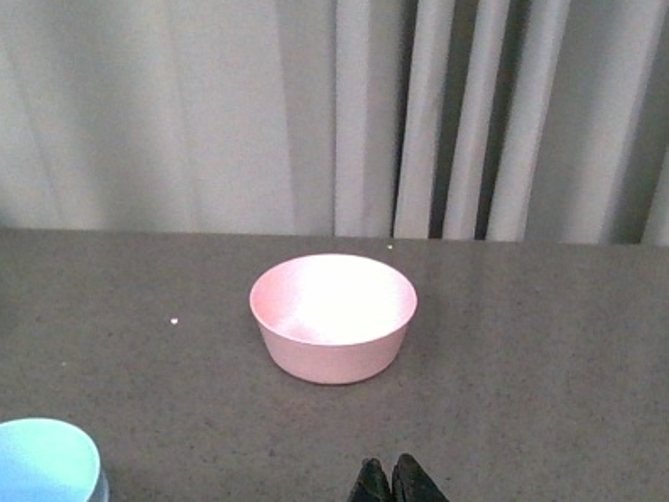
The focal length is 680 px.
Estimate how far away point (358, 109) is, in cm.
58.7
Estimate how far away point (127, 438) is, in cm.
43.6
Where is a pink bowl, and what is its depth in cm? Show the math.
Position in the image: (335, 315)
Opposite edges: (255, 318), (409, 318)
Size in the image = 409 - 255 = 154 px
True size ≈ 11.1 cm
Depth = focal length × true size / size in the image = 680 × 11.1 / 154 = 49.0 cm
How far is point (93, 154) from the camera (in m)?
0.65
